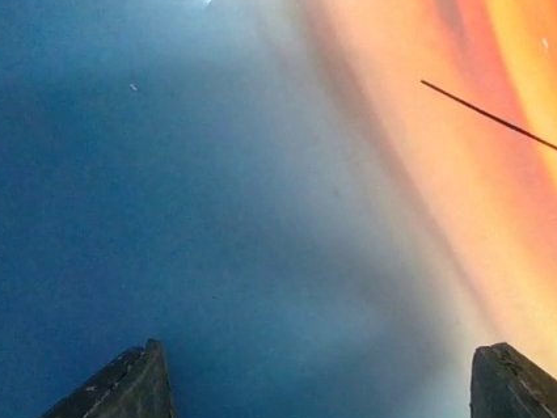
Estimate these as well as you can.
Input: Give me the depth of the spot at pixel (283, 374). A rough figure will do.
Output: about 10 cm
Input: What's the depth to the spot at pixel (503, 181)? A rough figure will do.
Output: about 11 cm
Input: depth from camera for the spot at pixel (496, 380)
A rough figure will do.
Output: about 8 cm
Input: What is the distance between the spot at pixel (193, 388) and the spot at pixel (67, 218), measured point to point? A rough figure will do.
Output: about 4 cm
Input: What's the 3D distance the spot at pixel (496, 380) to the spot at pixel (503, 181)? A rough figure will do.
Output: about 5 cm
